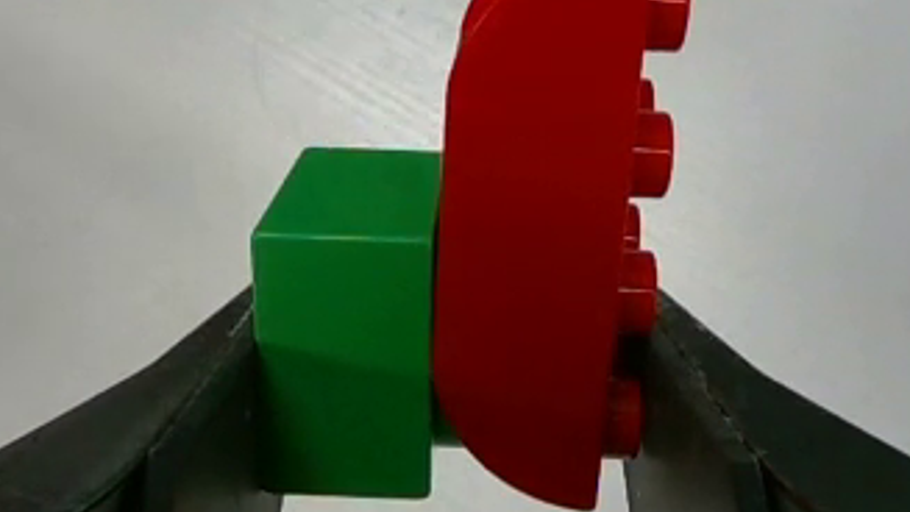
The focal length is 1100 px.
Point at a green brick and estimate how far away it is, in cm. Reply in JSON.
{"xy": [346, 329], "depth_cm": 12.1}
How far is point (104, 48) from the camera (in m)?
0.384
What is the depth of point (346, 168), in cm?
13.9
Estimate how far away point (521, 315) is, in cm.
11.8
